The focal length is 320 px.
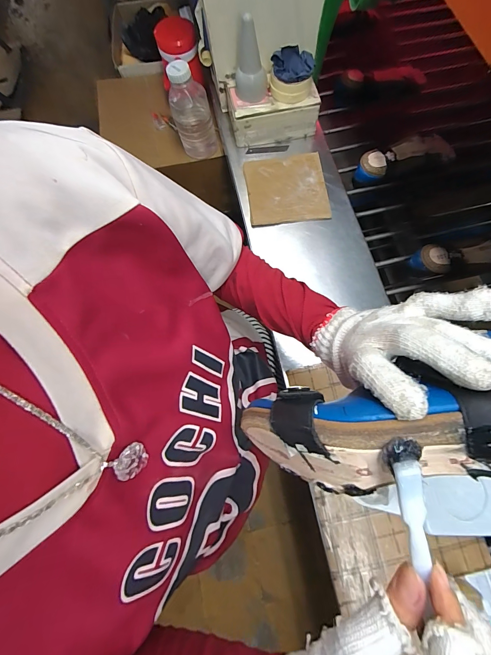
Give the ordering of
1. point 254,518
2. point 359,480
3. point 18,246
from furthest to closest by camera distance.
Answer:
point 254,518 > point 359,480 > point 18,246

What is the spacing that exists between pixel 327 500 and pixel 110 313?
0.49 metres

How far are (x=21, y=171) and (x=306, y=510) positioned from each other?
54.46 inches

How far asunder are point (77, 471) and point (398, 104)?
100.3 centimetres

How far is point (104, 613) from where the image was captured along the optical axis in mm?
228

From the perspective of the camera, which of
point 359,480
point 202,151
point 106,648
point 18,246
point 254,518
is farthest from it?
point 254,518

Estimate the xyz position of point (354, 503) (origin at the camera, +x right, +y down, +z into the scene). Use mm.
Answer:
(175, 268, 546)

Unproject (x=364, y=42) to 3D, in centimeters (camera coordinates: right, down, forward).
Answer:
(36.3, -87.1, 81.8)

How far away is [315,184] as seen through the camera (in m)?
0.66

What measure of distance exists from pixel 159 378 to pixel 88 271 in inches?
3.56

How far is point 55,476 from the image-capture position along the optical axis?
0.589ft

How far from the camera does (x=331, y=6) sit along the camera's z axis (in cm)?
52.6

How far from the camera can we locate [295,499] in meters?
1.31

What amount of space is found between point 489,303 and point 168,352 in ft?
0.75

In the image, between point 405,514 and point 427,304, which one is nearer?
point 405,514

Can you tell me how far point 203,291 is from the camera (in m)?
0.30

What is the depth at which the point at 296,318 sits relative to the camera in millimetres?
334

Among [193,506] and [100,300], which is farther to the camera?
[193,506]

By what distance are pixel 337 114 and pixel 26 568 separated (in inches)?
38.42

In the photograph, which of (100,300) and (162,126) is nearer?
(100,300)

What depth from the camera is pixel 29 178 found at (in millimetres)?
159

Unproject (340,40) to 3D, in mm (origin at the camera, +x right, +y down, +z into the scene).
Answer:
(286, -867, 813)

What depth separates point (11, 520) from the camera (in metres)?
0.17
